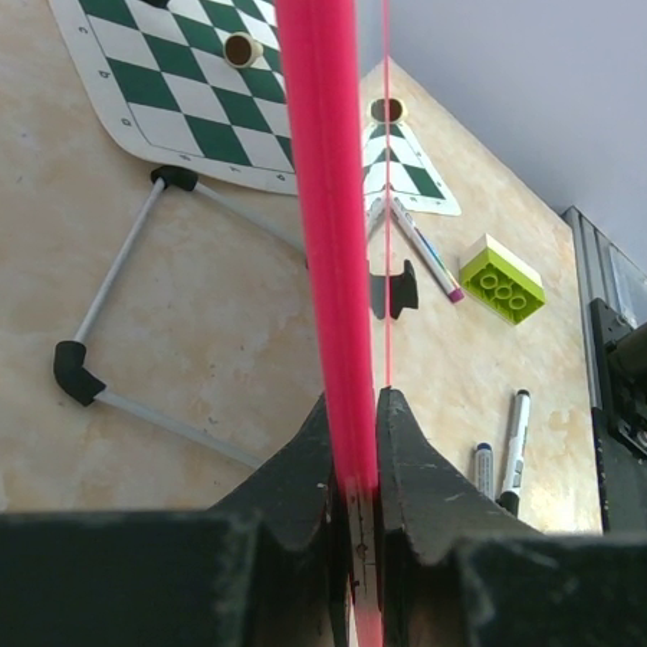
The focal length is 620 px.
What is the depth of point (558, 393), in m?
0.490
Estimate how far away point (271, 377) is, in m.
0.301
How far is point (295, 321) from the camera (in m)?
0.335
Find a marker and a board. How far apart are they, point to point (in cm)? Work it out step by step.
Marker: at (404, 220), depth ≈ 47.5 cm
Board: at (189, 109), depth ≈ 38.2 cm
Gap across the image ≈ 14.9 cm
Depth gap = 47.5 - 38.2 = 9.3 cm
Straight-line distance = √(gap across the image² + depth gap²) = √(14.9² + 9.3²) = 17.6 cm
